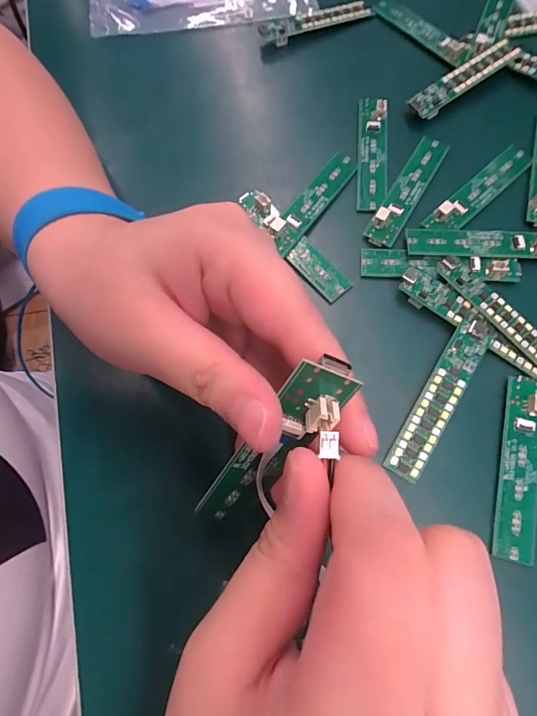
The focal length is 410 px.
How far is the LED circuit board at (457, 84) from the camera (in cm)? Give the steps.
Opposite edges: (414, 112), (512, 46)
Actual size ~ 7.3 cm
Apparent size = sqrt((512 - 414)**2 + (112 - 46)**2) = 118 px
Distance from the camera = focal length * actual size / apparent size = 410 * 7.3 / 118 = 25.4 cm
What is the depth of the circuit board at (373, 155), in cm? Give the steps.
Opposite edges: (373, 98), (371, 212)
Actual size ~ 6.8 cm
Apparent size = sqrt((373 - 371)**2 + (212 - 98)**2) = 114 px
Distance from the camera = focal length * actual size / apparent size = 410 * 6.8 / 114 = 24.5 cm
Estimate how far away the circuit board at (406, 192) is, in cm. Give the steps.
Opposite edges: (436, 140), (374, 245)
Actual size ~ 7.0 cm
Apparent size = sqrt((436 - 374)**2 + (245 - 140)**2) = 122 px
Distance from the camera = focal length * actual size / apparent size = 410 * 7.0 / 122 = 23.5 cm
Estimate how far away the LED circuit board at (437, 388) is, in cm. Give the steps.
Opposite edges: (483, 320), (398, 476)
Actual size ~ 8.6 cm
Apparent size = sqrt((483 - 398)**2 + (476 - 320)**2) = 178 px
Distance from the camera = focal length * actual size / apparent size = 410 * 8.6 / 178 = 19.8 cm
